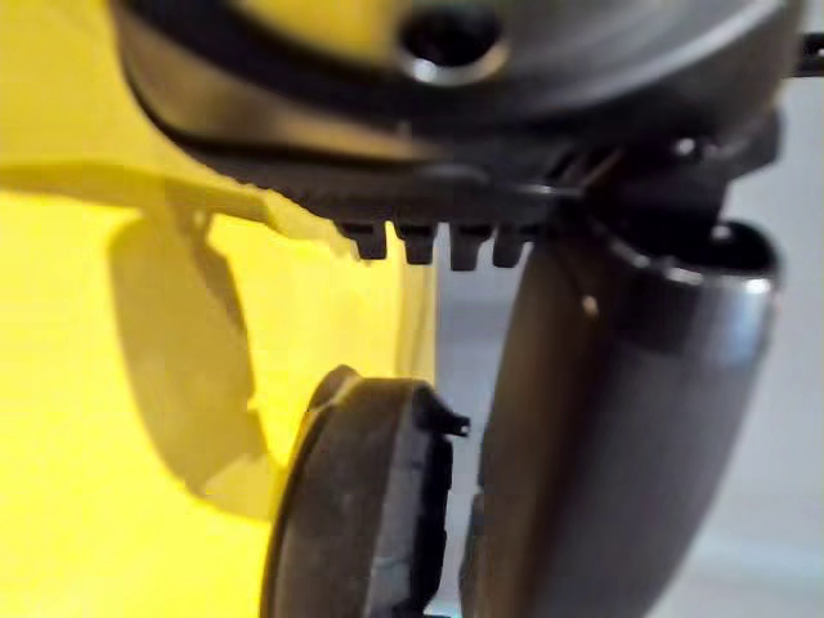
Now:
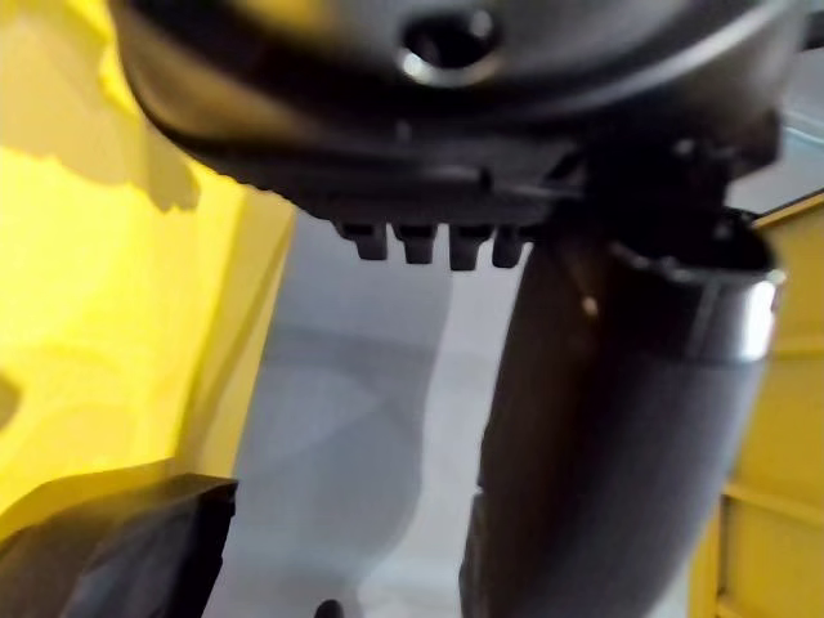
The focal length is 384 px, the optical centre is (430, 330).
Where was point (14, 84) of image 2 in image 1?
hidden
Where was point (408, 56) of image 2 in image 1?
moved
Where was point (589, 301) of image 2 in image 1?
on the gripper
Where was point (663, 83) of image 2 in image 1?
on the gripper
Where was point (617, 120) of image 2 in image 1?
on the gripper
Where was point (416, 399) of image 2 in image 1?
hidden
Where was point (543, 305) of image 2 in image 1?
on the gripper
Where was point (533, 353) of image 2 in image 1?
on the gripper
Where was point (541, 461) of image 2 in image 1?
on the gripper
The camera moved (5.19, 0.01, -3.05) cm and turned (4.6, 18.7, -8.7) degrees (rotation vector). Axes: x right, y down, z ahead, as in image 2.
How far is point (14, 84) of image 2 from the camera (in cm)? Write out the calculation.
Same point in image 1: hidden, so can't triangulate
Depth ≈ 11.2 cm
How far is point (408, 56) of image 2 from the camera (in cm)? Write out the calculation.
Same point in image 1: it moved, so can't triangulate
Depth ≈ 4.1 cm
